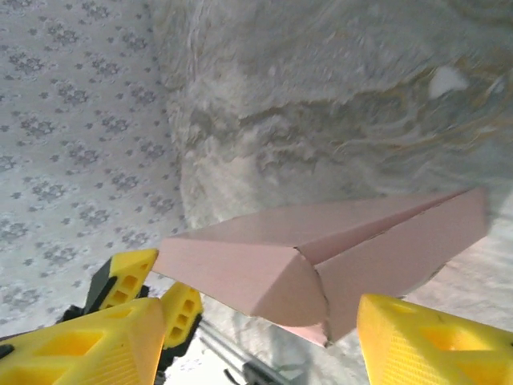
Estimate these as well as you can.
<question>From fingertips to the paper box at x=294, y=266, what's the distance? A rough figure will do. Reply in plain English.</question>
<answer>The gap between the jaw tips and the paper box at x=294, y=266 is about 2 centimetres.</answer>
